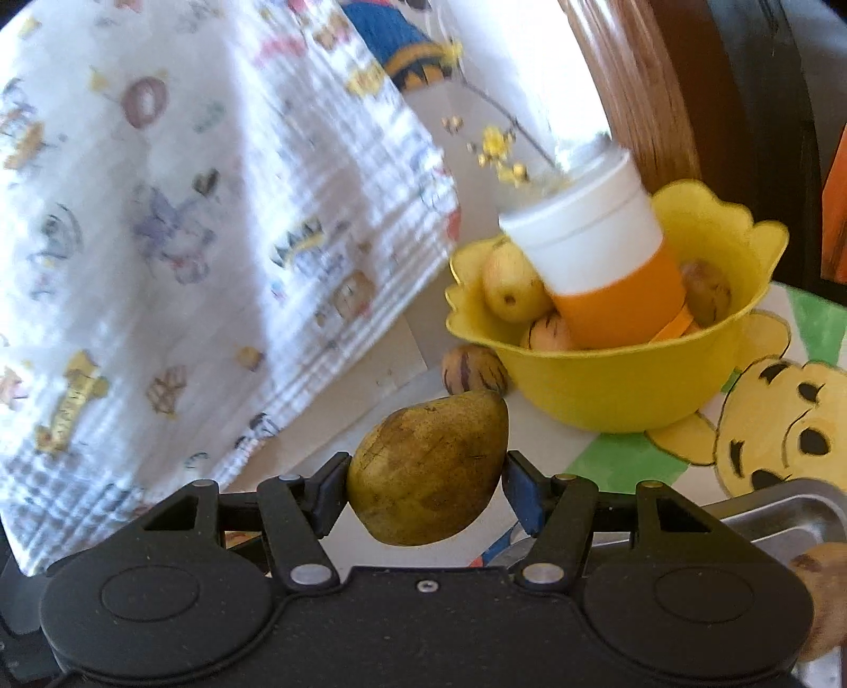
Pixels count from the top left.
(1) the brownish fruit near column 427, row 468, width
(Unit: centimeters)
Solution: 5.4
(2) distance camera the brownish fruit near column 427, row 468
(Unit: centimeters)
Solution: 11.5
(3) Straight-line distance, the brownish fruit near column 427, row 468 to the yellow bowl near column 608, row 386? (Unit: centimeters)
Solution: 10.6
